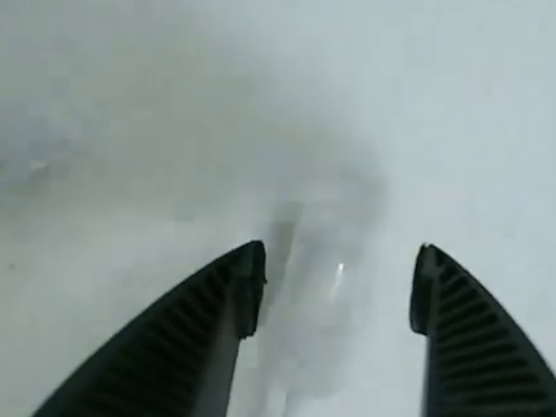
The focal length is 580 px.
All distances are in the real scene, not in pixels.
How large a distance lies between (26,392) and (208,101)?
0.094 meters

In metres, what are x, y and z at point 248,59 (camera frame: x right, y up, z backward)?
(-0.006, 0.033, -0.128)

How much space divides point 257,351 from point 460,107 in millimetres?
82

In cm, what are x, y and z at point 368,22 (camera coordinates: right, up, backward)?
(2.0, 4.0, -12.6)

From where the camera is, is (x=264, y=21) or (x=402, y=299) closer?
(x=264, y=21)

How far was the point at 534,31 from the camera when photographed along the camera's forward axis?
0.127 metres

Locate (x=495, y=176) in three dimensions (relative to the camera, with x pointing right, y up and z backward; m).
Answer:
(0.053, 0.008, -0.139)

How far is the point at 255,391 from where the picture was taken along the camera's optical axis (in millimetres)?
162

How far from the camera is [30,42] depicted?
12.7cm

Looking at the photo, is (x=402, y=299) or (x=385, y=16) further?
(x=402, y=299)

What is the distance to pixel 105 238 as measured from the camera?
14.4 centimetres

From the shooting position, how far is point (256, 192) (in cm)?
14.1

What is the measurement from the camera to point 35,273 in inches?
5.81

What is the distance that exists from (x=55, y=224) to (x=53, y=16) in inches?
1.88

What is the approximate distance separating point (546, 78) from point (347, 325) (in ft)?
0.257

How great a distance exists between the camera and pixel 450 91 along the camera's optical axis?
0.431 feet

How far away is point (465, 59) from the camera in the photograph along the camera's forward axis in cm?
12.9

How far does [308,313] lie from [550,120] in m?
0.076

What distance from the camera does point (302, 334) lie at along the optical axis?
6.16 inches

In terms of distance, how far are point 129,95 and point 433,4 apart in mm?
69

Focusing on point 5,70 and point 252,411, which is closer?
point 5,70
